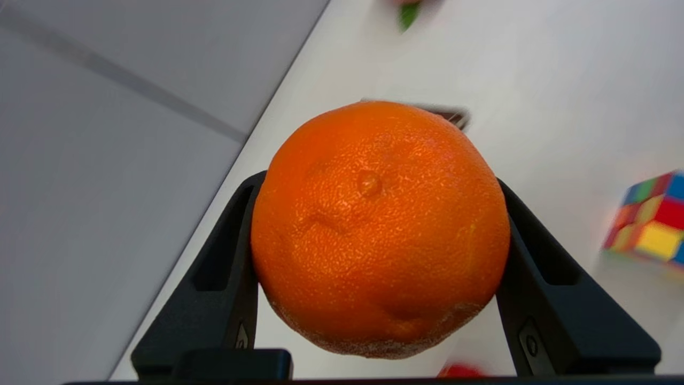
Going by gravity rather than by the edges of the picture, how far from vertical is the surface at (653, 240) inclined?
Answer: 89°.
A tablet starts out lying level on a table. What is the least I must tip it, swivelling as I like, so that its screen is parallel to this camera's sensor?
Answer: 22°.
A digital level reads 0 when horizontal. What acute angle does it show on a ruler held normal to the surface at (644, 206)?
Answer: 1°.
